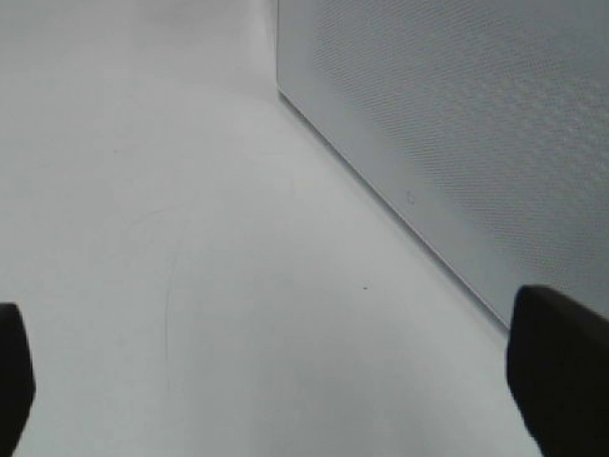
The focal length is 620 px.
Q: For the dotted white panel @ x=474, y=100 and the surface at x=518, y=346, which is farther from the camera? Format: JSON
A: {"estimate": "dotted white panel @ x=474, y=100"}
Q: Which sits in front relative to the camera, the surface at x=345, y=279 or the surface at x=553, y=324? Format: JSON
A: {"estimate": "surface at x=553, y=324"}
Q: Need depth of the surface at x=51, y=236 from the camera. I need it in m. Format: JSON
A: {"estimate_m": 0.440}
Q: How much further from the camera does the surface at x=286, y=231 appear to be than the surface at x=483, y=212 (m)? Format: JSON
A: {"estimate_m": 0.080}
